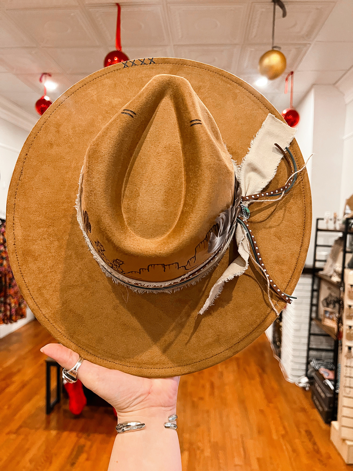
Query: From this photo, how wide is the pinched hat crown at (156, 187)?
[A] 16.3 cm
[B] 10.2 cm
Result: [A]
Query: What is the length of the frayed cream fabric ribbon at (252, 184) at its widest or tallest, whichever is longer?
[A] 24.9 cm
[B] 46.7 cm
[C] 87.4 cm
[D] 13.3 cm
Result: [A]
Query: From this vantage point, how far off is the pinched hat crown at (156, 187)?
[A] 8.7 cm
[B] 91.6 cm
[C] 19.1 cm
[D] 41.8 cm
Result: [D]
